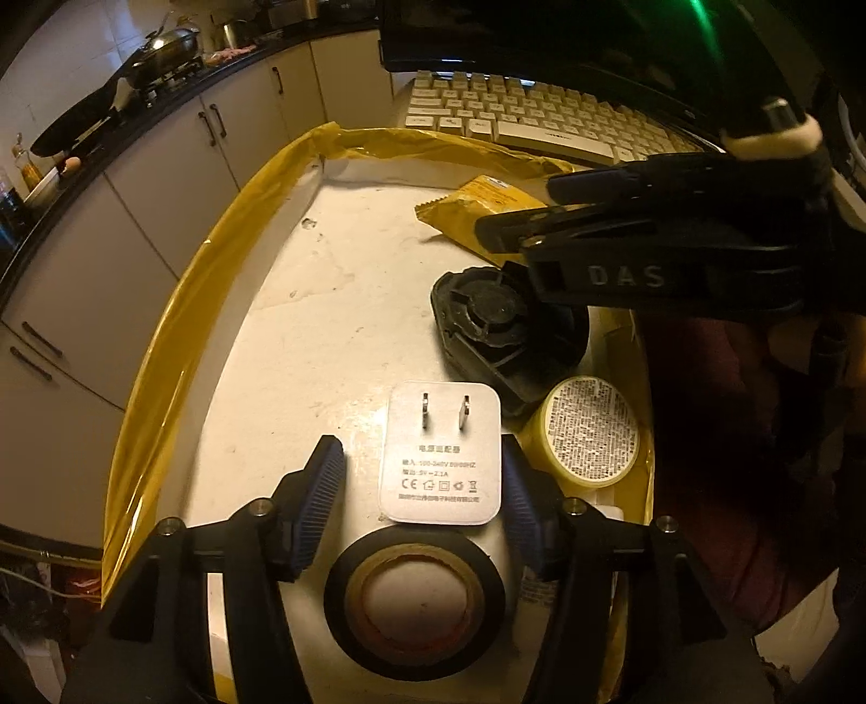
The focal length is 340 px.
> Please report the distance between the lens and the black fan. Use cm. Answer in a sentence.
The black fan appears at a camera distance of 12.5 centimeters.
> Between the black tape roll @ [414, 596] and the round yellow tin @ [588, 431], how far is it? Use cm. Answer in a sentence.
The segment joining the round yellow tin and the black tape roll has a length of 8.5 centimeters.
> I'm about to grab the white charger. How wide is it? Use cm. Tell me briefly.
Measured across, the white charger comes to 3.9 centimeters.
